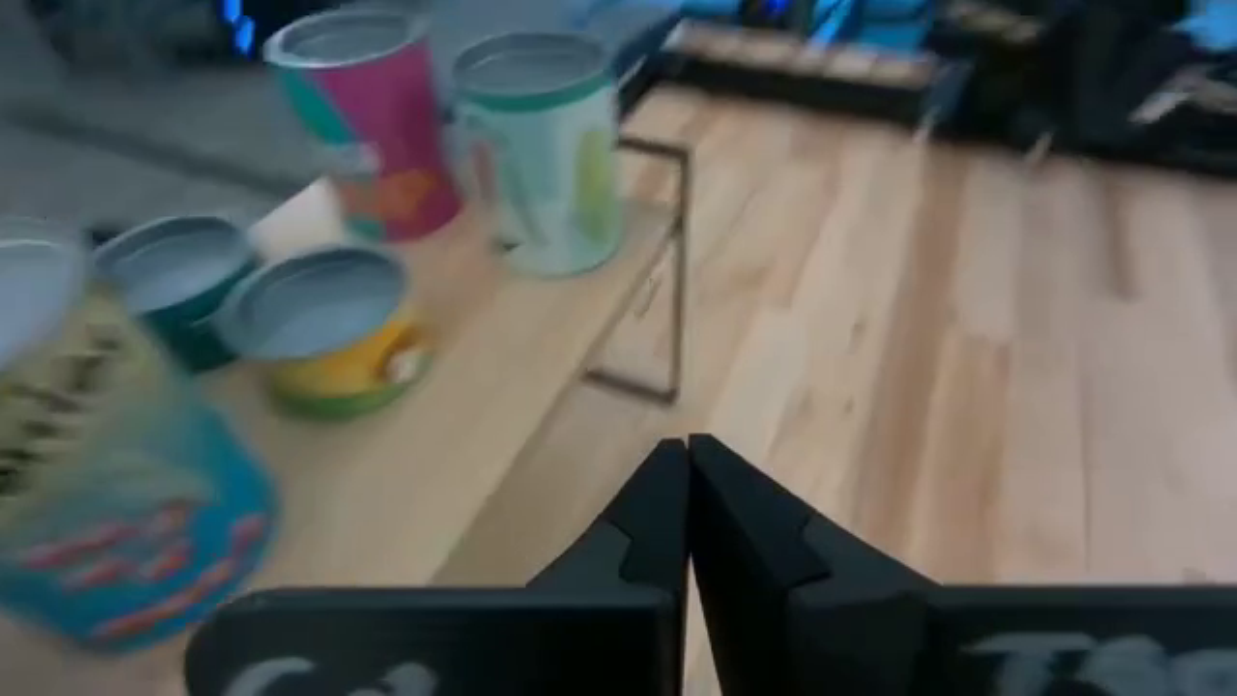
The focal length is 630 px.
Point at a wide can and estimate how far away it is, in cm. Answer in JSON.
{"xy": [319, 318], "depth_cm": 22.5}
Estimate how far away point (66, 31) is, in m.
2.861
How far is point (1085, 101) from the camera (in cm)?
31.8
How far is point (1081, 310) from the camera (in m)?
0.468
